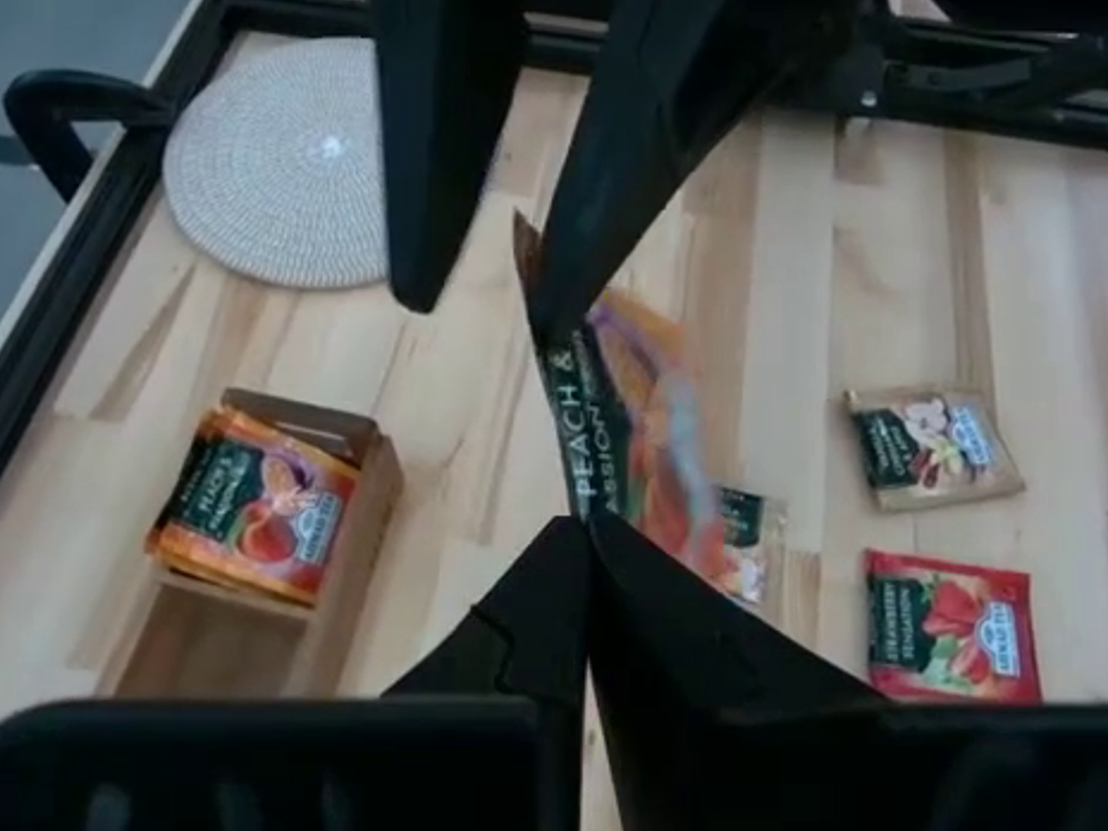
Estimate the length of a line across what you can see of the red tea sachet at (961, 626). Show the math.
True span ≈ 7.2 cm
Endpoints: (870, 624), (1030, 629)
Span in the image = √((1030 − 870)² + (629 − 624)²) = 160 px
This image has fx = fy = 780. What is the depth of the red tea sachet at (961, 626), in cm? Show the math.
Depth = focal length × true span / span in the image = 780 × 7.2 / 160 = 35.1 cm
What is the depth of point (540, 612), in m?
0.075
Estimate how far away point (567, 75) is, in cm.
50.6
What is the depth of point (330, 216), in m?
0.446
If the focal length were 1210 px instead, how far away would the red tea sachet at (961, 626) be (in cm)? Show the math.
Depth = focal length × true span / span in the image = 1210 × 7.2 / 160 = 54.5 cm
